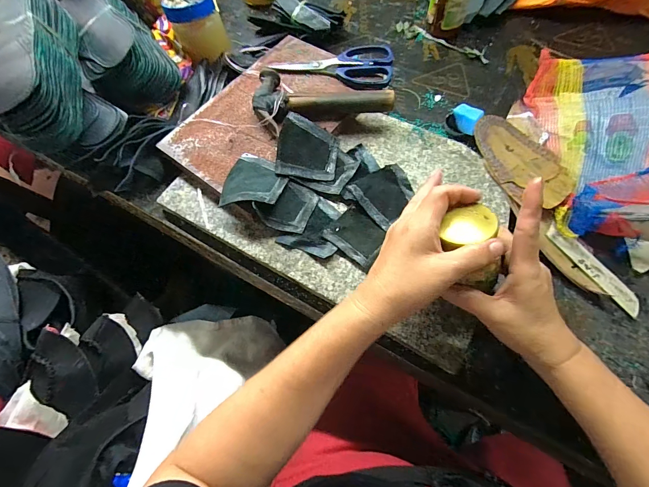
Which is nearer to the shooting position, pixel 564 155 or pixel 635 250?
pixel 635 250

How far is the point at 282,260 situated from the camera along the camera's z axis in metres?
0.374

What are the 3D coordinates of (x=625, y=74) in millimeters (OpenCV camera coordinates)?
(407, -228, 434)

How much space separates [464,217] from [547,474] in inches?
18.08

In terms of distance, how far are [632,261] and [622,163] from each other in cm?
11.5

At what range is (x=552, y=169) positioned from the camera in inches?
15.95

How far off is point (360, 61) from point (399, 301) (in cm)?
38.1

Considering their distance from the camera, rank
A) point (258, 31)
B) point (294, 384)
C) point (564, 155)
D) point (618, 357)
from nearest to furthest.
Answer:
point (294, 384) < point (618, 357) < point (564, 155) < point (258, 31)

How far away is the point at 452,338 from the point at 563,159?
11.18 inches

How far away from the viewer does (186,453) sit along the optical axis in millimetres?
264

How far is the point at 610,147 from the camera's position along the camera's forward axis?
389mm

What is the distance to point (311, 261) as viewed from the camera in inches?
14.60

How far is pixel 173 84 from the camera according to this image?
49.6 cm

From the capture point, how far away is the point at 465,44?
560 millimetres

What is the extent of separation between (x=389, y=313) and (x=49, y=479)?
1.515 feet

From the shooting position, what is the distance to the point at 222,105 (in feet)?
1.503

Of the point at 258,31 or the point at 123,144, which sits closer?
the point at 123,144

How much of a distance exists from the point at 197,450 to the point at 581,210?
451 millimetres

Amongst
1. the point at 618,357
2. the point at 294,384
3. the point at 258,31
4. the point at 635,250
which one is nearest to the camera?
the point at 294,384

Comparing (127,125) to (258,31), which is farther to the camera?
(258,31)

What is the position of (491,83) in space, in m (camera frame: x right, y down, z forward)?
(0.263, -0.252, 0.506)

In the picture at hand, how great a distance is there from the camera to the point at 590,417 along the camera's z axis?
252mm

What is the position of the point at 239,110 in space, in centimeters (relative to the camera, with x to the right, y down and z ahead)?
(-11.8, -18.5, 44.9)
